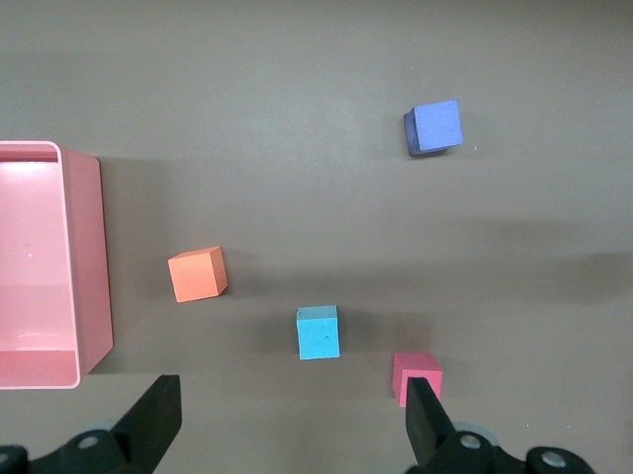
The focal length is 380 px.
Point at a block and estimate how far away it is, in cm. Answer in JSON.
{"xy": [199, 274], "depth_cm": 52.8}
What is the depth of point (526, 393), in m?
0.622
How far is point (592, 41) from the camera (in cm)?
55.2
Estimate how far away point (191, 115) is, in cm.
55.9
